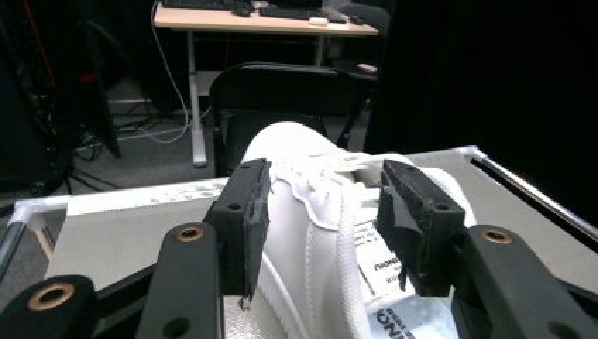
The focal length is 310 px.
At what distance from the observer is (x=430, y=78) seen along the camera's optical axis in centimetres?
120.3

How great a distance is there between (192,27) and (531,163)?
1340 mm

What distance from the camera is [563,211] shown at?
0.313 meters

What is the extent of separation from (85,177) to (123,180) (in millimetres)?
182

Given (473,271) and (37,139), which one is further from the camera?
(37,139)

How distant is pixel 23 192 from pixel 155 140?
0.664 metres

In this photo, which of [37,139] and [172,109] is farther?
[172,109]

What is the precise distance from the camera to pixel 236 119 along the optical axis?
1.227 m

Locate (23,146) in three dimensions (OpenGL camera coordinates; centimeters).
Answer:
(-111.2, 9.5, -122.4)

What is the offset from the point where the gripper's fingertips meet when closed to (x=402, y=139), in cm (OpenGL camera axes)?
(45.5, 14.5, -126.0)

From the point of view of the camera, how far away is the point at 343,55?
81.68 inches

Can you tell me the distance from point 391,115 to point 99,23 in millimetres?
1616

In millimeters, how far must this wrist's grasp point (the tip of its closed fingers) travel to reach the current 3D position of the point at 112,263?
177

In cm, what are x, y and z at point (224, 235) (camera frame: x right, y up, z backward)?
(-1.8, -1.6, -7.5)

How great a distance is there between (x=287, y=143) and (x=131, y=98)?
2.081 metres

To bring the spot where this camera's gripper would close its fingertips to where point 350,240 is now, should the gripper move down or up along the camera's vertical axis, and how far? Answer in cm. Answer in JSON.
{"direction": "down", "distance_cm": 2.1}

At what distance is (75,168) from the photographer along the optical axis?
1.513m

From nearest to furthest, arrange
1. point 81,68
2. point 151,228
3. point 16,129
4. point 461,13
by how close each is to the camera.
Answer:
point 151,228 → point 461,13 → point 16,129 → point 81,68

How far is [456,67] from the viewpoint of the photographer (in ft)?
3.625

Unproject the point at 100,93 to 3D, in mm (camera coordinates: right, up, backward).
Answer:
(-822, 314, -1260)

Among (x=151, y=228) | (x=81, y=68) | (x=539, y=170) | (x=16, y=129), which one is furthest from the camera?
(x=81, y=68)

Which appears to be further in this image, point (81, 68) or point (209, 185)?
point (81, 68)

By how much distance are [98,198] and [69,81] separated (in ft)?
5.517

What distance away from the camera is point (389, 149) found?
1.402 m

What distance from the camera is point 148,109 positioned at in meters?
2.023

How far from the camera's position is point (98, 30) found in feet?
3.886

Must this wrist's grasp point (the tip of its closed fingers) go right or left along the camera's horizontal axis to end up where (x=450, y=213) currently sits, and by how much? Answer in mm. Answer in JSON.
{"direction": "right", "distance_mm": 28}
